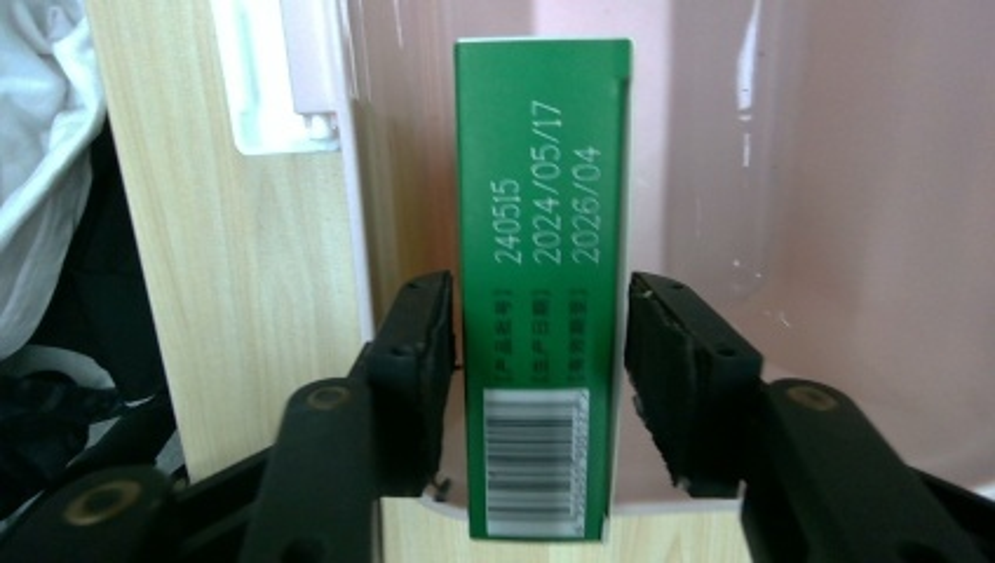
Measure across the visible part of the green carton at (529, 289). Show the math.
Real size ≈ 2.4 cm
Endpoints: (463, 289), (620, 289)
Size in the image = 620 - 463 = 157 px
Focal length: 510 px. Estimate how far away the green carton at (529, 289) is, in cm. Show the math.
Distance from the camera = focal length · real size / size in the image = 510 · 2.4 / 157 = 7.8 cm
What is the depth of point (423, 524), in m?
0.27
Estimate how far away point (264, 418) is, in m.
0.26
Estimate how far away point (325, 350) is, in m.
0.25
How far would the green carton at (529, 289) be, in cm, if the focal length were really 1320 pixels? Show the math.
Distance from the camera = focal length · real size / size in the image = 1320 · 2.4 / 157 = 20.2 cm
